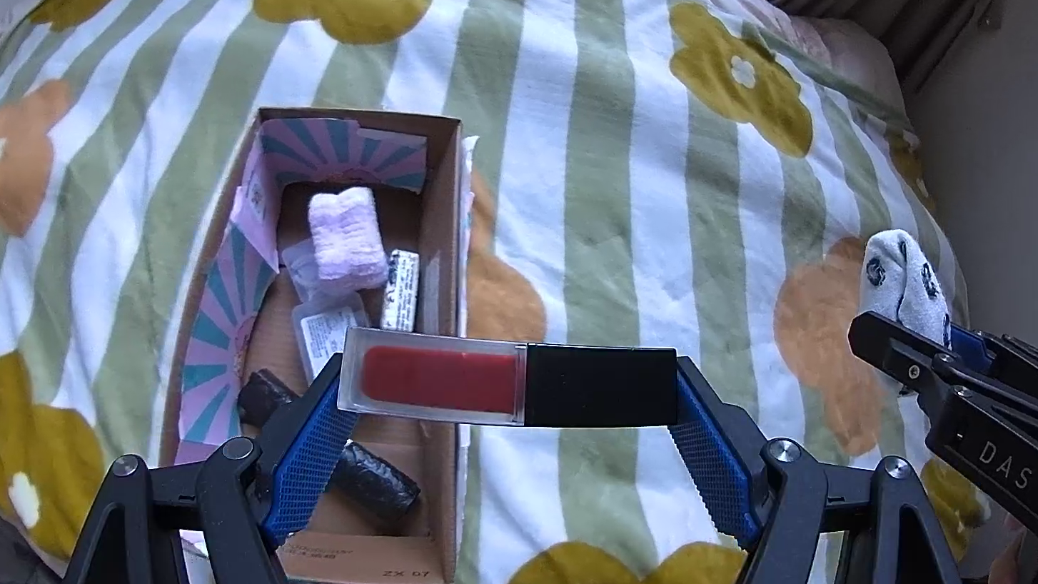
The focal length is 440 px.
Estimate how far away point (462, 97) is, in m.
0.451
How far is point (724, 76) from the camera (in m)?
0.533
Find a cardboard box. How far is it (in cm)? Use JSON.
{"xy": [236, 338], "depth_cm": 27.3}
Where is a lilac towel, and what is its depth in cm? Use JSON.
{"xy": [343, 222], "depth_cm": 30.7}
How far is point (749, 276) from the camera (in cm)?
44.4
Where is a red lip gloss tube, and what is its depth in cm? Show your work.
Pixel: (455, 380)
Edge pixels: (506, 425), (512, 343)
Span in pixels = sqrt((512 - 506)^2 + (425 - 343)^2) = 82 px
True span ≈ 1.9 cm
Depth = focal length * true span / span in pixels = 440 * 1.9 / 82 = 10.2 cm
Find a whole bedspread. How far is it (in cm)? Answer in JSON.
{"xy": [677, 180], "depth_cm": 46.8}
